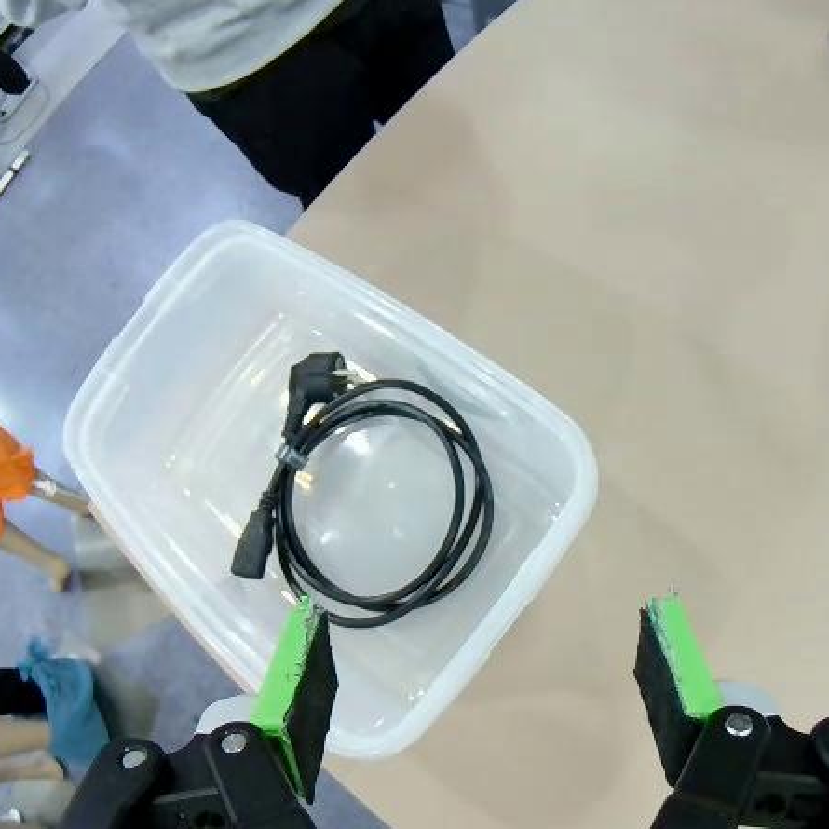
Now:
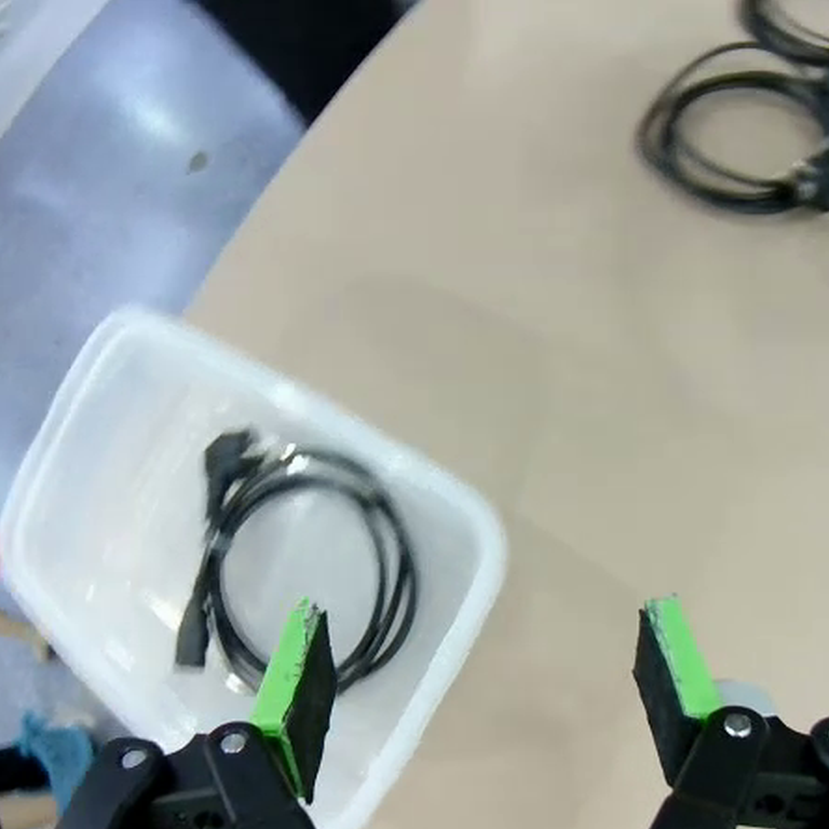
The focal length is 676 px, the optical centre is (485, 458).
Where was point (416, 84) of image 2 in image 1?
[532, 62]
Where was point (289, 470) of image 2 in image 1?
[376, 396]
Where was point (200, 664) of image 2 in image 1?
[257, 574]
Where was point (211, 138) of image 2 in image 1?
hidden
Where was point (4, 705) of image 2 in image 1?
[11, 629]
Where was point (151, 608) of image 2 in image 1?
[216, 514]
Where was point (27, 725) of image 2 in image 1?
[31, 651]
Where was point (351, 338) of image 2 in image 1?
[448, 283]
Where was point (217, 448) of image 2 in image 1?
[306, 365]
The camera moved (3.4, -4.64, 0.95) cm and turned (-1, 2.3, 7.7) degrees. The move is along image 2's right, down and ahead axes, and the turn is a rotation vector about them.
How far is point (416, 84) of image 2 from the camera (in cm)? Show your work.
Same point in image 1: (532, 62)
Lens distortion: too large to triangulate
Depth by eye ≈ 55.5 cm
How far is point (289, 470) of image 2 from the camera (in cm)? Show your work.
Same point in image 1: (376, 396)
Lens distortion: small
Without the rotation = (376, 396) rotated by (1, -2.3, -7.7) degrees = (340, 401)
Disparity in y = 401 − 470 = -69 px
Pixels from centre = 401 − 458 = -57 px
Depth = (focal length × move down − pixels from centre × move ahead) ÷ disparity = (676 × (-4.64) − (-57) × 0.95) ÷ (-69) = (-3136.64 − (-54.15)) ÷ (-69) = -3082.49 ÷ (-69) = 44.7 cm
